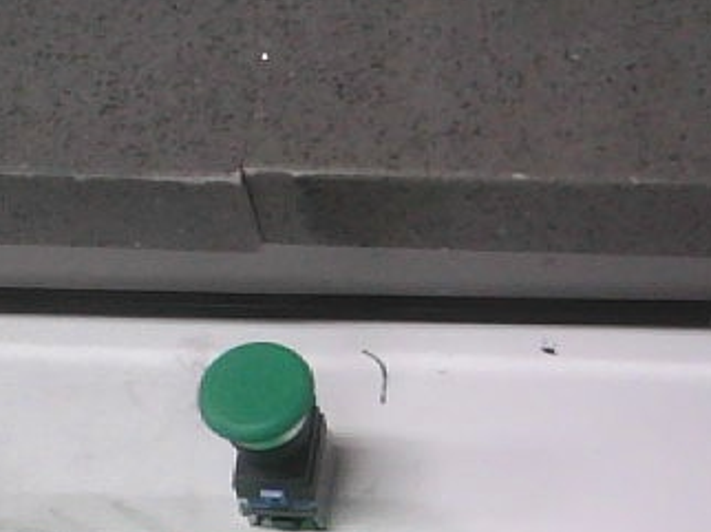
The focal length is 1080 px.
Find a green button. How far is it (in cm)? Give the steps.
Location: (259, 387)
Endpoints: (211, 366), (304, 422)
Apparent size = sqrt((304 - 211)**2 + (422 - 366)**2) = 109 px
Physical size ~ 3.7 cm
Distance from the camera = focal length * physical size / apparent size = 1080 * 3.7 / 109 = 36.7 cm
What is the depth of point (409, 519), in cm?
41.0
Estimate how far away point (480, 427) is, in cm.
43.1
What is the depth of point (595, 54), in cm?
40.6
